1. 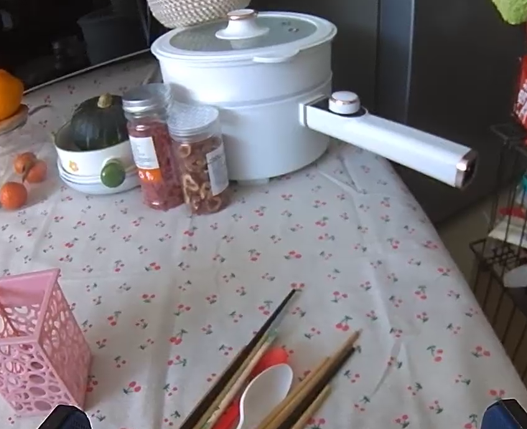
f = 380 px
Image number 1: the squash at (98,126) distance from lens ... 59.3 centimeters
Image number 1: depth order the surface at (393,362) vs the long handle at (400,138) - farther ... The long handle at (400,138)
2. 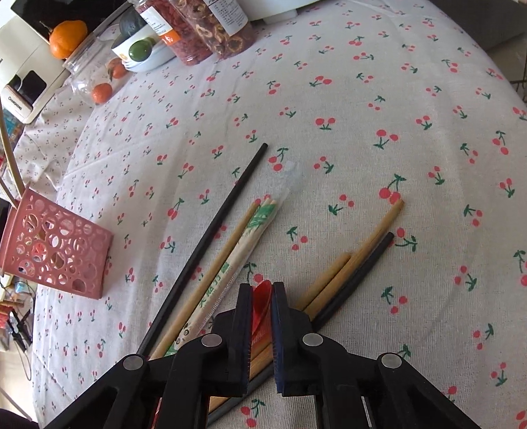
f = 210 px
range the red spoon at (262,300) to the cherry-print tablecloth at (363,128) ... 12.0 centimeters
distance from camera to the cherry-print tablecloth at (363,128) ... 14.7 centimeters
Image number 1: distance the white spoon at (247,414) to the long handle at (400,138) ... 31.8 centimeters
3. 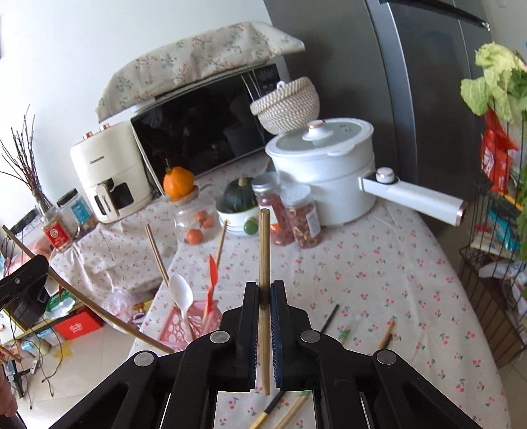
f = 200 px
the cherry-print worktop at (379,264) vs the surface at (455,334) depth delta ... 16.7 centimeters
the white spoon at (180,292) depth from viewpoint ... 31.7 centimeters
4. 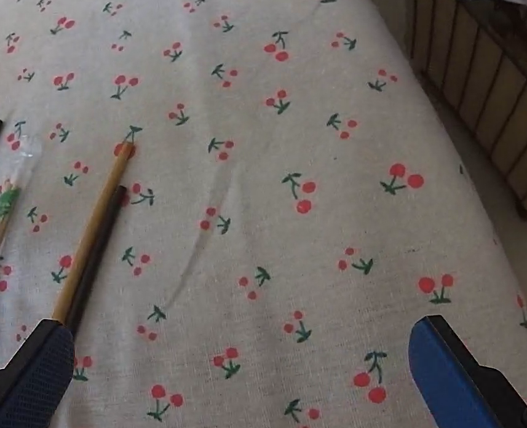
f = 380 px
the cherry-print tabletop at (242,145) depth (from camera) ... 20.0 centimeters
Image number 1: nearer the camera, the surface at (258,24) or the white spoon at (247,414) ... The white spoon at (247,414)
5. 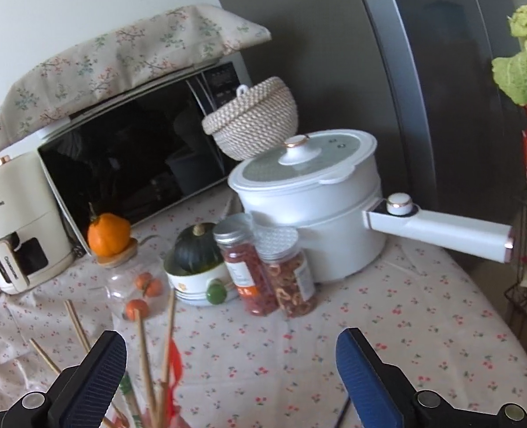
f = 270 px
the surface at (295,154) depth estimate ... 49.2 centimeters
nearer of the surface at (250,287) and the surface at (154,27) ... The surface at (250,287)
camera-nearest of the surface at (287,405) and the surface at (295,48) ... The surface at (287,405)
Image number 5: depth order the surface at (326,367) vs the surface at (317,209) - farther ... The surface at (317,209)
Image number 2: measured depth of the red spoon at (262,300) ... 12.6 centimeters
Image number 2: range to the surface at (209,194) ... 17.9 centimeters
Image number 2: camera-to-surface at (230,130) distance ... 19.7 centimeters
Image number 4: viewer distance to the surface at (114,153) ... 21.2 centimeters
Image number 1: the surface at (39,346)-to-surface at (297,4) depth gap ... 55.1 centimeters
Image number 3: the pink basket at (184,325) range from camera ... 31.6 centimeters
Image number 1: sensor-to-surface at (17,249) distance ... 53.8 centimeters
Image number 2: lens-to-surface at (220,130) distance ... 20.2 centimeters
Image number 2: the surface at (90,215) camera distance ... 25.1 centimeters
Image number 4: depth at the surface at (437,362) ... 9.7 centimeters
